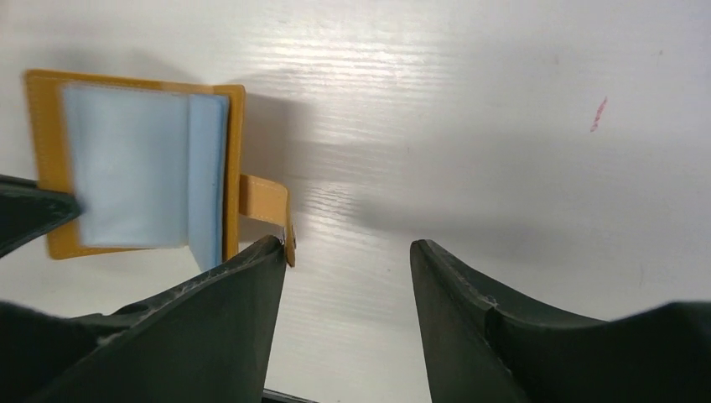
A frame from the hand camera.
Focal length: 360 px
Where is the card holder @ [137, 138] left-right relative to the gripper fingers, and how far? Left by 11.0 centimeters.
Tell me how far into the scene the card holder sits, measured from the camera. 18.7 centimeters.
